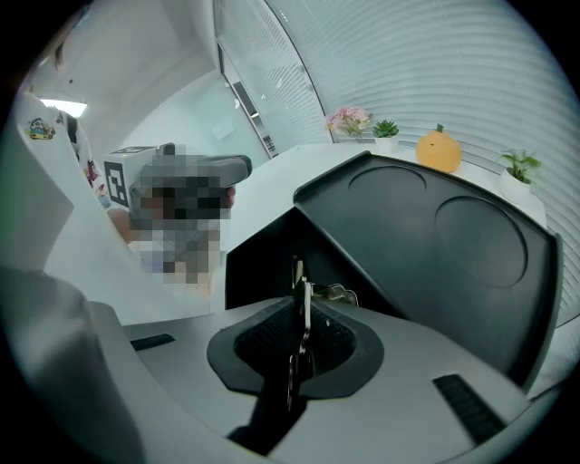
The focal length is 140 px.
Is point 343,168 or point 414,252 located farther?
point 343,168

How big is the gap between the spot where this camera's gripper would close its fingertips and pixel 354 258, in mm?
63

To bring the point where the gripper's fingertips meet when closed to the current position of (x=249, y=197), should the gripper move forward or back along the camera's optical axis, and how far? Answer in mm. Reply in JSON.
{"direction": "forward", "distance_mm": 422}

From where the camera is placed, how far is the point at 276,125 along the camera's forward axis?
3.520 ft

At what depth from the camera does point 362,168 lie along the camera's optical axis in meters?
0.164

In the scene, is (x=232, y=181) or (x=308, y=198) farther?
(x=308, y=198)

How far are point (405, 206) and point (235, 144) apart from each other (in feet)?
8.757

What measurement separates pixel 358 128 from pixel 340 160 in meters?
0.147

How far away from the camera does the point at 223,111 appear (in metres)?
1.696

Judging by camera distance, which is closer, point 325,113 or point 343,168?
point 343,168

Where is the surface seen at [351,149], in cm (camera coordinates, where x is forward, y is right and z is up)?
(43.7, 21.4, 30.1)

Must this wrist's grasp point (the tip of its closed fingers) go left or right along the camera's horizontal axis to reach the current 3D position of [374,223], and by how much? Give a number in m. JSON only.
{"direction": "right", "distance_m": 0.073}

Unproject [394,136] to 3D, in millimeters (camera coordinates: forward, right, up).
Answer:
(271, 271, 252)

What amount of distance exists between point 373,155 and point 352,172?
54 mm

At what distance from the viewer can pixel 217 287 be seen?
0.796 feet

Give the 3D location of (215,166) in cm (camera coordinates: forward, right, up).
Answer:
(11.4, -7.4, 6.2)

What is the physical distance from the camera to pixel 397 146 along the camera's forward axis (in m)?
0.295

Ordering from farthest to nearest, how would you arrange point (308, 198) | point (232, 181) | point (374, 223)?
point (308, 198) > point (232, 181) > point (374, 223)

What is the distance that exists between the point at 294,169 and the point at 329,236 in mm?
497

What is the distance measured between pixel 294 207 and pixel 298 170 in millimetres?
370

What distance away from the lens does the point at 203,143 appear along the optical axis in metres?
1.793

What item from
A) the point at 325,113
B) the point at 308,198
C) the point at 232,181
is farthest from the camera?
the point at 325,113

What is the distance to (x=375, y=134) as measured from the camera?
1.002 ft

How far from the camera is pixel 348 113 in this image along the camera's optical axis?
0.357 metres

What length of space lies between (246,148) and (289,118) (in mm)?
1708

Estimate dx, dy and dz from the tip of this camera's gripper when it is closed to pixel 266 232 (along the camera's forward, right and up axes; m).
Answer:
(0.081, -0.029, 0.051)

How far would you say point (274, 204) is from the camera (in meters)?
0.380
